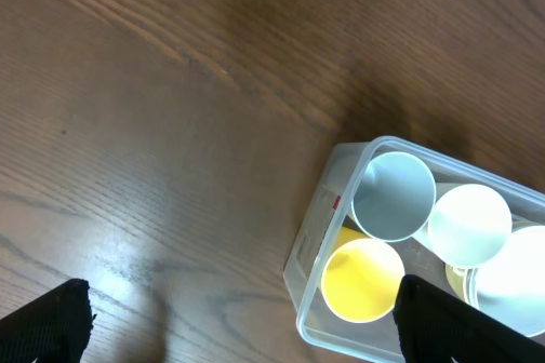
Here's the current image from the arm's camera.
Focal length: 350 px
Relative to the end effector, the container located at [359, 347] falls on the right.
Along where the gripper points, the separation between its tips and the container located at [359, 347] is 14 cm.
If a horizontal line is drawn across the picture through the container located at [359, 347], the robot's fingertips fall above it.
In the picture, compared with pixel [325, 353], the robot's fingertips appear higher.
